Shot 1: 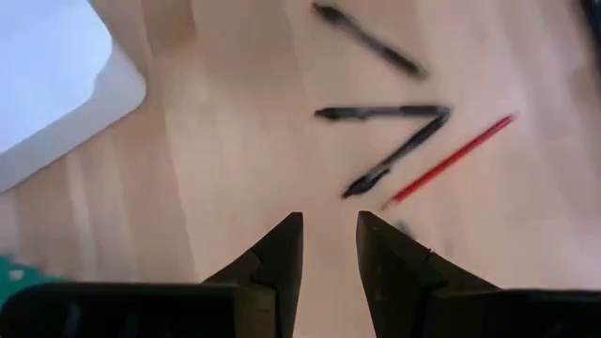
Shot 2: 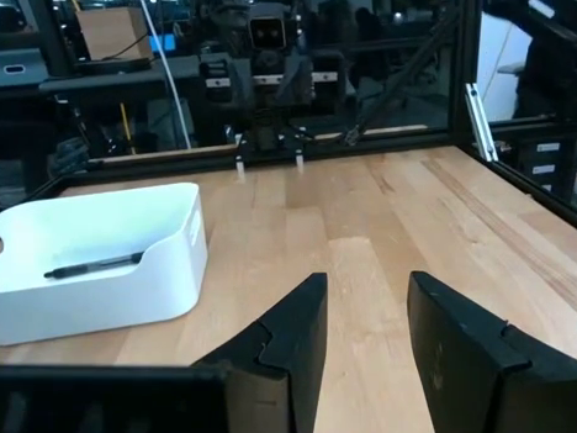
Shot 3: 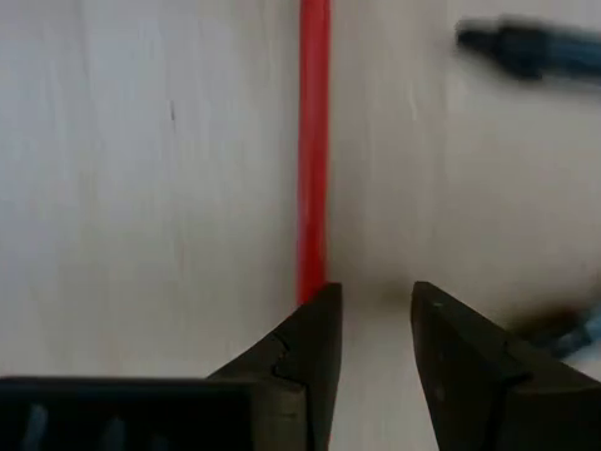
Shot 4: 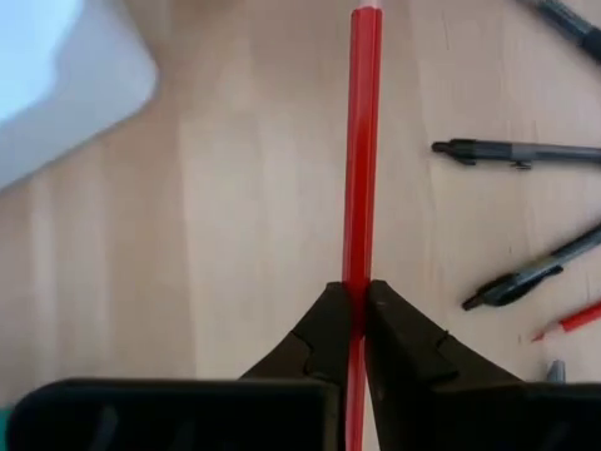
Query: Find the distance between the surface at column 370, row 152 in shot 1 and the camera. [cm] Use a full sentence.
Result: The camera is separated from the surface at column 370, row 152 in shot 1 by 30.2 cm.
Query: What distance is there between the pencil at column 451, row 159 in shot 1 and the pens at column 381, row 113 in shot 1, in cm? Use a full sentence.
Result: The estimated distance from the pens at column 381, row 113 in shot 1 to the pencil at column 451, row 159 in shot 1 is 8.6 cm.
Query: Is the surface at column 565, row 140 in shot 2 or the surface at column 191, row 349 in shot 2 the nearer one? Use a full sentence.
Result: Of the two, the surface at column 565, row 140 in shot 2 and the surface at column 191, row 349 in shot 2, the one nearest the camera is the surface at column 191, row 349 in shot 2.
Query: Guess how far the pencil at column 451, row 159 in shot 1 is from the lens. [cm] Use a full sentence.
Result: The pencil at column 451, row 159 in shot 1 lies at roughly 30.7 cm from the camera.
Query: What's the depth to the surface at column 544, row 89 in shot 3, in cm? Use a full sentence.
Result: From the look of it, the surface at column 544, row 89 in shot 3 is 10.1 cm from the camera.
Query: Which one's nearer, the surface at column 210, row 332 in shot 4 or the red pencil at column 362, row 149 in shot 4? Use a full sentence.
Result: Weighing the surface at column 210, row 332 in shot 4 against the red pencil at column 362, row 149 in shot 4 for camera distance, the nearer is the red pencil at column 362, row 149 in shot 4.
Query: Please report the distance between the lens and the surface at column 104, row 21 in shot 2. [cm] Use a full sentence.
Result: In camera coordinates, the surface at column 104, row 21 in shot 2 has a depth of 123.9 cm.
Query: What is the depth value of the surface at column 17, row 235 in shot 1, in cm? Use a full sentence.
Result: In camera coordinates, the surface at column 17, row 235 in shot 1 has a depth of 26.3 cm.
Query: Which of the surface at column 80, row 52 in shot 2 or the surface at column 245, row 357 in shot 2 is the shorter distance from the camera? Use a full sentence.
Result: Comparing the surface at column 80, row 52 in shot 2 with the surface at column 245, row 357 in shot 2, the nearer to the camera is the surface at column 245, row 357 in shot 2.
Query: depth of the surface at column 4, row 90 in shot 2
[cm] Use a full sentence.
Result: The depth at the surface at column 4, row 90 in shot 2 is 177.4 cm.
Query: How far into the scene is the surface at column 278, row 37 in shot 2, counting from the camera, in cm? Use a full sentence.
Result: The depth of the surface at column 278, row 37 in shot 2 is 52.8 cm.
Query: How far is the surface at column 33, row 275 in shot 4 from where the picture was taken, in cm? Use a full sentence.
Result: The distance from the camera to the surface at column 33, row 275 in shot 4 is 24.6 cm.
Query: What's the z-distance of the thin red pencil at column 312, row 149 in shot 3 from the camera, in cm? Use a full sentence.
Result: The range from the camera to the thin red pencil at column 312, row 149 in shot 3 is 10.6 cm.
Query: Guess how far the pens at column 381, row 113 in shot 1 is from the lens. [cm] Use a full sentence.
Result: The camera's distance to the pens at column 381, row 113 in shot 1 comes out to 30.7 cm.
